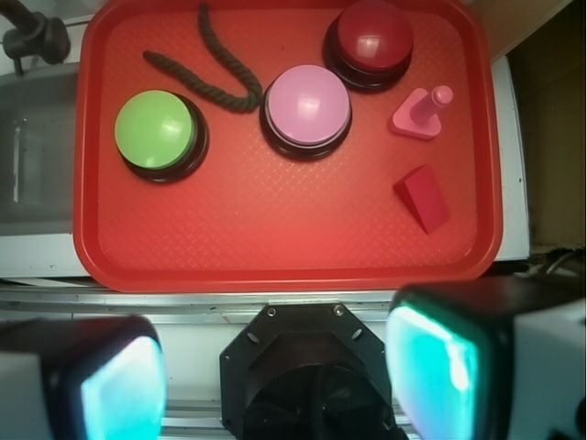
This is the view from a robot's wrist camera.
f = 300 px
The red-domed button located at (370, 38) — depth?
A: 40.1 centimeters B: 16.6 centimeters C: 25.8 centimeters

C: 25.8 centimeters

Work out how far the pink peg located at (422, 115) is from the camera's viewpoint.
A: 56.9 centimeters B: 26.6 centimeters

B: 26.6 centimeters

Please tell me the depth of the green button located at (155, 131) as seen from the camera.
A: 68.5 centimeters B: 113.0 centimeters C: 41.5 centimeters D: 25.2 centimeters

D: 25.2 centimeters

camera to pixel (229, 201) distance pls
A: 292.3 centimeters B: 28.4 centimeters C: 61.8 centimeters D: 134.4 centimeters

B: 28.4 centimeters

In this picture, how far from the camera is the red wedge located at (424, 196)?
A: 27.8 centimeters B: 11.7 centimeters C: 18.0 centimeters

A: 27.8 centimeters

